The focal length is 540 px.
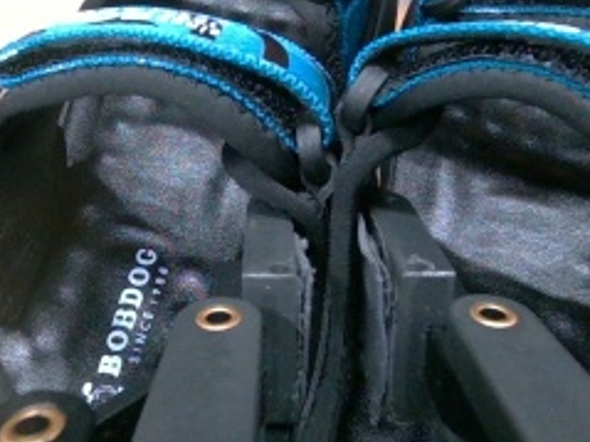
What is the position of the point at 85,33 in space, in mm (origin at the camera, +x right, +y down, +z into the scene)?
(-33, -30, 83)

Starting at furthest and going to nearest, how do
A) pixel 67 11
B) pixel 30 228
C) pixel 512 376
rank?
pixel 67 11, pixel 30 228, pixel 512 376

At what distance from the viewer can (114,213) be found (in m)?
0.137

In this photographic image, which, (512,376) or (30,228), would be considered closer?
(512,376)

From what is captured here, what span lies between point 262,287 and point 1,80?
0.057m

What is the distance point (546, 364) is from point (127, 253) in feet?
0.328

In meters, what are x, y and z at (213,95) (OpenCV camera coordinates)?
(-0.013, -0.020, 0.082)

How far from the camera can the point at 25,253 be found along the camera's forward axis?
119 mm

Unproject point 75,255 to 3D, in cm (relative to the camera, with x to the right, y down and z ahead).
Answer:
(-5.3, 0.8, 12.9)

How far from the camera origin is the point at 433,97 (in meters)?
0.086

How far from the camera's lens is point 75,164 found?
13.8cm

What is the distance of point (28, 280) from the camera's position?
12.0cm

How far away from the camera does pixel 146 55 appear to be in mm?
82

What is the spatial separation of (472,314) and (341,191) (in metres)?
0.031

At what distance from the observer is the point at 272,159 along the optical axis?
0.285ft

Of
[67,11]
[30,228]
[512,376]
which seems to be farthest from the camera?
[67,11]

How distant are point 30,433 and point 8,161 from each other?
0.205ft

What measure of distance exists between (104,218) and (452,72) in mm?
93

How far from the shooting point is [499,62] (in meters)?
0.082

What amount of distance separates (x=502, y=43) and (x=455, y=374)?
0.051 metres

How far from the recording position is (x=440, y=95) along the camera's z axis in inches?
3.36

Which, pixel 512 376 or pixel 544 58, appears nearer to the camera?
pixel 512 376
